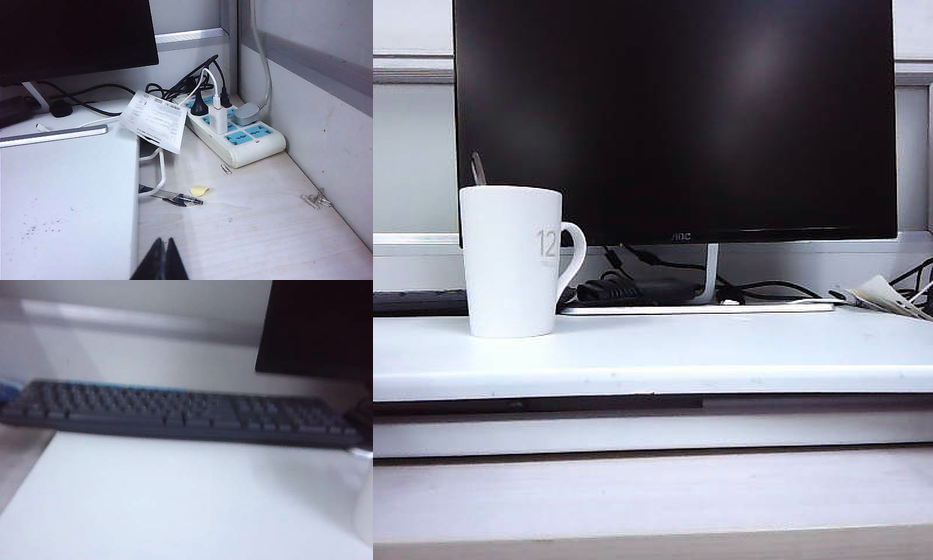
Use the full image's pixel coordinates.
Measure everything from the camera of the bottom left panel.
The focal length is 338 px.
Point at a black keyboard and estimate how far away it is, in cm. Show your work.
Pixel: (176, 414)
Endpoints: (9, 402), (354, 426)
Size in the image = sqrt((354 - 9)^2 + (426 - 402)^2) = 346 px
True size: about 43.5 cm
Depth = focal length * true size / size in the image = 338 * 43.5 / 346 = 42.5 cm
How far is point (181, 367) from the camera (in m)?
0.60
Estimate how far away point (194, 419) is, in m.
0.41
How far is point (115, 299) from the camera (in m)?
0.56
